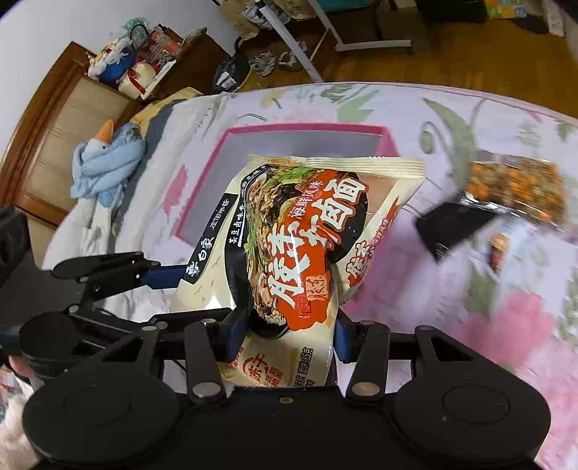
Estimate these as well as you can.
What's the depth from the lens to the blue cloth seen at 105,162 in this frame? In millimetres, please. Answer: It's 814 mm away.
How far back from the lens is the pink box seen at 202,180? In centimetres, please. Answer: The camera is 42.6 cm from the pink box seen at 202,180.
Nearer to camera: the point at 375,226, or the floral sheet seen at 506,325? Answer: I'd say the point at 375,226.
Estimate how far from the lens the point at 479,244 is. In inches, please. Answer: Roughly 10.1 in.
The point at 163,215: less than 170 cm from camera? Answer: Yes.
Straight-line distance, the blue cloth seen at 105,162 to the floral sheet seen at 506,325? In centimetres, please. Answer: roughly 117.7 cm
